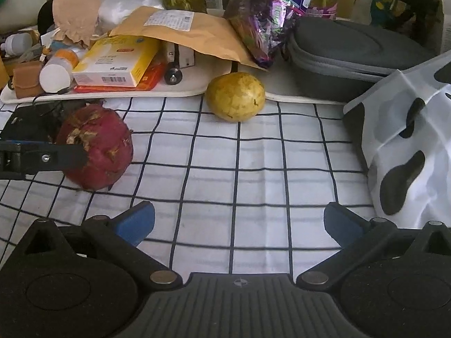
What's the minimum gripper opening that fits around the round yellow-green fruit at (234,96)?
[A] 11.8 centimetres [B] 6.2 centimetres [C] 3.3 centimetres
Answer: [B] 6.2 centimetres
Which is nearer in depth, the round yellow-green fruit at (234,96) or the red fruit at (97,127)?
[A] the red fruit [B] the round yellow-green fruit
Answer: [A] the red fruit
